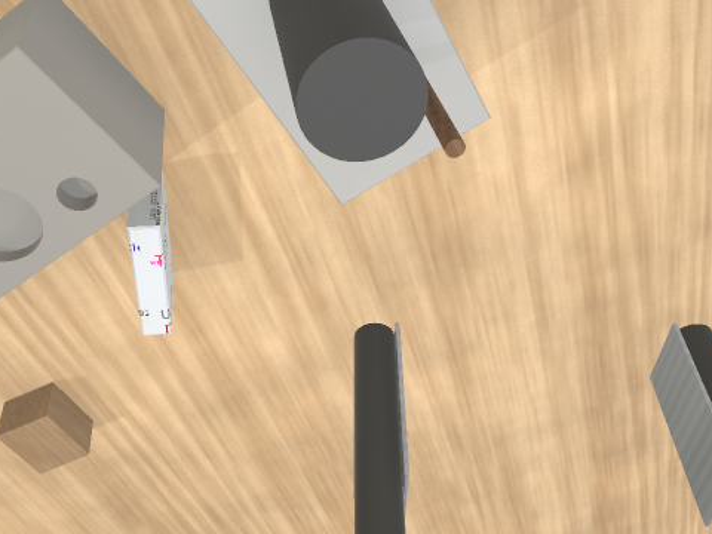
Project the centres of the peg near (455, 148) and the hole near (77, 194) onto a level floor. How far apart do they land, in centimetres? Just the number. 11
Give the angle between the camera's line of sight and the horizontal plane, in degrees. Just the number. 50
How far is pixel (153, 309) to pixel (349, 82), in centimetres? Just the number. 17
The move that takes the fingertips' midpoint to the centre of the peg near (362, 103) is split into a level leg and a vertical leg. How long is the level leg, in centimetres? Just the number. 3
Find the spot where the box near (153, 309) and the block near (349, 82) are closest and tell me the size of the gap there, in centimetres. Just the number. 6
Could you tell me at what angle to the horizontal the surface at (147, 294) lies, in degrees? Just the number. 0
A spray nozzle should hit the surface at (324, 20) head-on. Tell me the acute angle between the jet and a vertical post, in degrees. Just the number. 90
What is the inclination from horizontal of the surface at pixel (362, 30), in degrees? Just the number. 89
